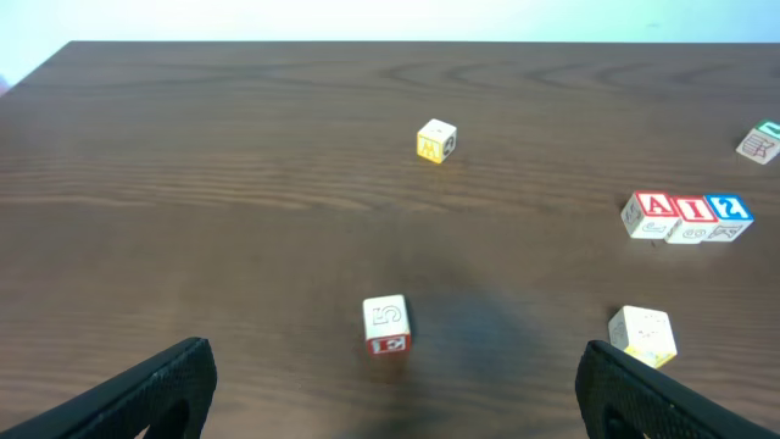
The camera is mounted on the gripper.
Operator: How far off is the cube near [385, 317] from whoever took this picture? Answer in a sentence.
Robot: The distance between the lens and the cube near [385, 317] is 27.7 cm.
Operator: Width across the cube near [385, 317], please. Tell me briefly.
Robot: The cube near [385, 317] is roughly 3.1 cm across.
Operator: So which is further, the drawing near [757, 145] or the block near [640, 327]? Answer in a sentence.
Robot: Given the drawing near [757, 145] and the block near [640, 327], the farther one from the lens is the drawing.
